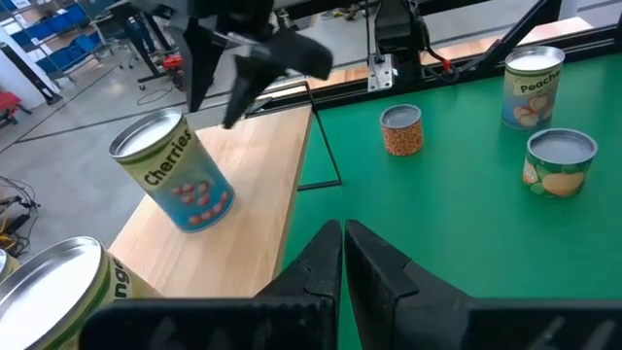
Operator: Distance of the spot at pixel <8, 194> from the lens? (in cm) Just the number.
Robot: 280
Operator: Distance of the spot at pixel <166, 52> from the lens? (in cm) Just the number.
Robot: 403
Operator: Distance of the spot at pixel <115, 98> from the lens? (in cm) Just the number.
Robot: 416
Operator: Distance of the spot at pixel <368, 238> from the lens? (in cm) Just the number.
Robot: 9
Operator: Distance of the spot at pixel <451, 22> from the lens? (in cm) Just the number.
Robot: 298
